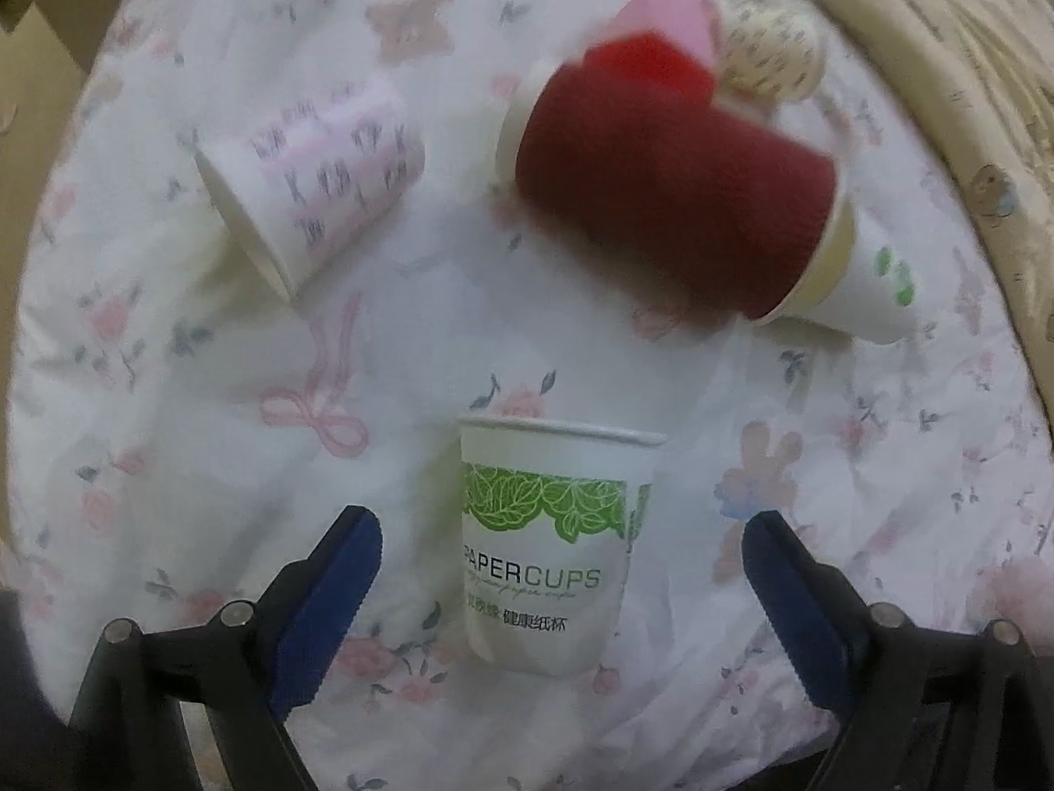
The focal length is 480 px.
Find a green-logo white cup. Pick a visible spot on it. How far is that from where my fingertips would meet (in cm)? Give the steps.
Where the fingertips would meet: pixel (559, 508), depth ≈ 13.1 cm
Green-logo white cup: pixel (555, 496), depth ≈ 13.2 cm
Ahead = object depth - fingertip depth = 13.2 - 13.1 = 0.1 cm
Right of the fingertips ≈ -0.1 cm
Down from the fingertips ≈ -0.3 cm
Total distance = √(ahead² + right² + down²) = √(0.1² + (-0.1)² + (-0.3)²) = 0.3 cm
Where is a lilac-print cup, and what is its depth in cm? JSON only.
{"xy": [325, 165], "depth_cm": 12.9}
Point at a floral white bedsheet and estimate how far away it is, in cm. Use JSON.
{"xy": [196, 426], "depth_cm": 14.9}
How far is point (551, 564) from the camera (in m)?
0.13
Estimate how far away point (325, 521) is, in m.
0.16
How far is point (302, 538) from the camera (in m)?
0.16
